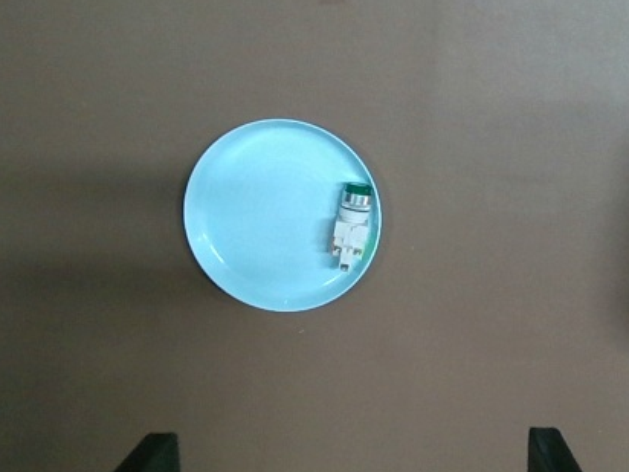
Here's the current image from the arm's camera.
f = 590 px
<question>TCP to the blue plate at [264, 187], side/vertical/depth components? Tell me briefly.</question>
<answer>11.4 cm to the left, 5.8 cm up and 40.5 cm forward in the hand's frame.</answer>
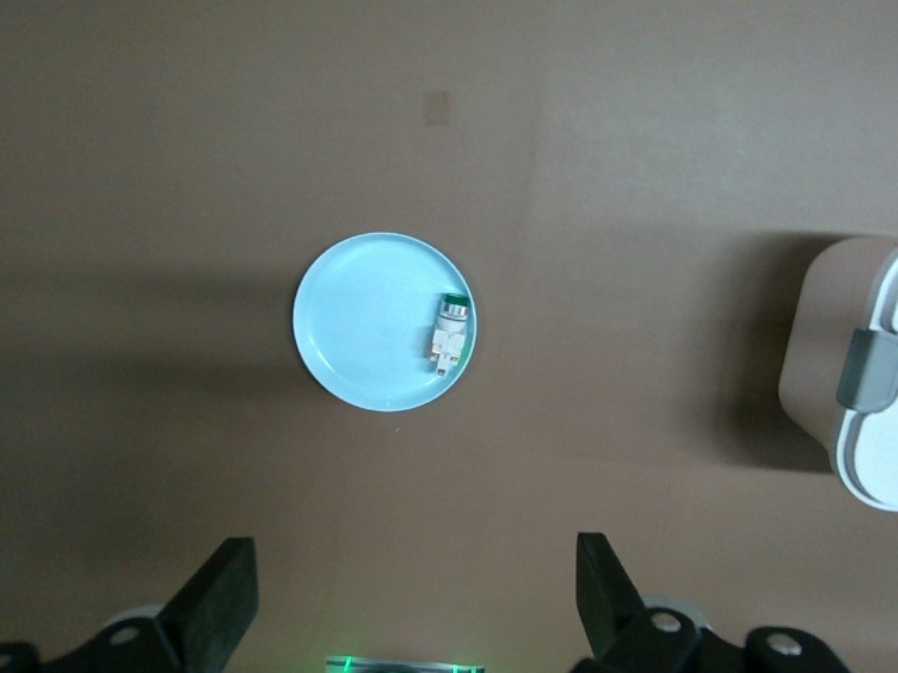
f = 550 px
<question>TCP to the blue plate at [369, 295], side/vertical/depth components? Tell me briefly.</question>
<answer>7.6 cm to the left, 7.5 cm up and 40.0 cm forward in the hand's frame.</answer>
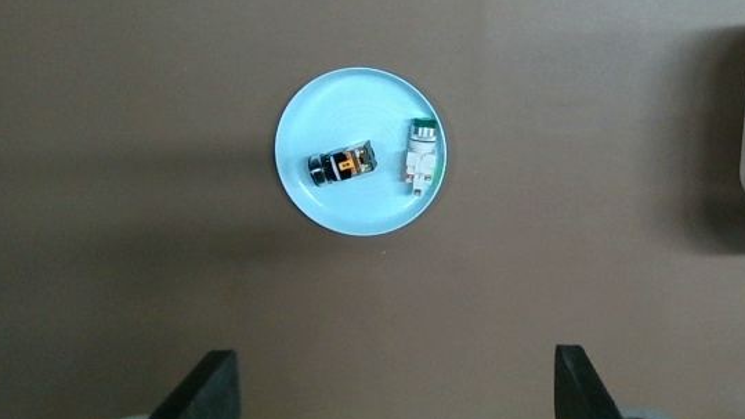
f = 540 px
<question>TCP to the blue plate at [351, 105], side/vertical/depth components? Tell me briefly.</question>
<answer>8.0 cm to the left, 8.0 cm up and 42.8 cm forward in the hand's frame.</answer>
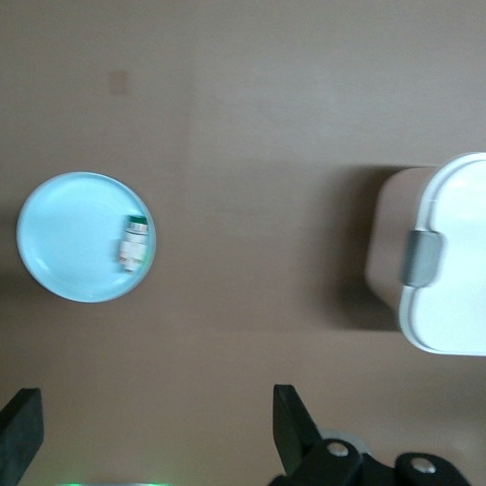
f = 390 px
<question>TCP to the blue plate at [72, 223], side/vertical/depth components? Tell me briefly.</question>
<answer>14.9 cm to the left, 6.1 cm up and 39.6 cm forward in the hand's frame.</answer>
